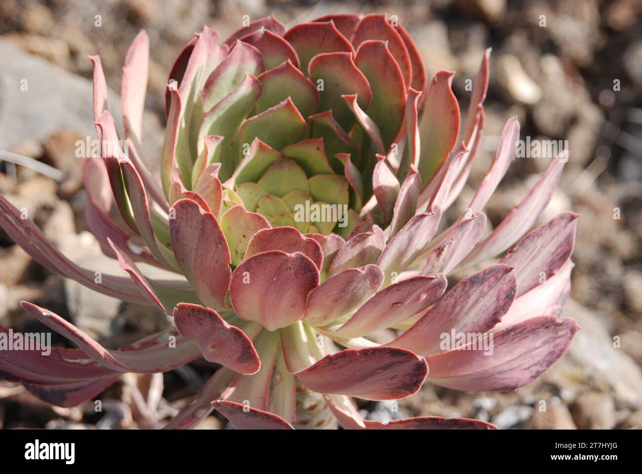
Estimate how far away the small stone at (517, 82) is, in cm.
83.2
